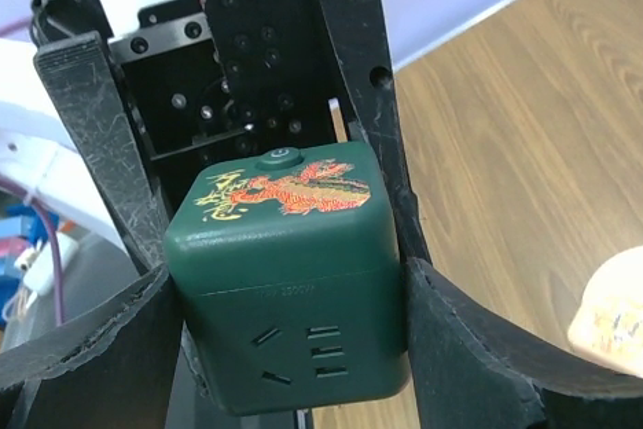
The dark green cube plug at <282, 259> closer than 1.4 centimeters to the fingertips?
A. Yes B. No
B
